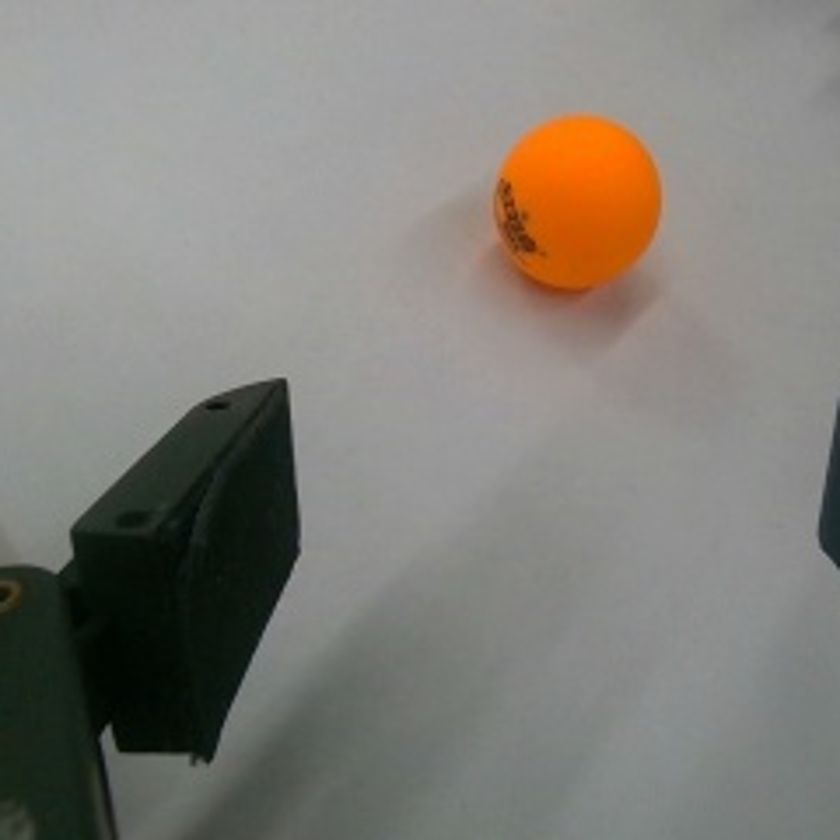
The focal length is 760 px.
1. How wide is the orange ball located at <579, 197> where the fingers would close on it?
3.8 cm
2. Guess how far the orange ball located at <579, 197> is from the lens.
16.8 cm
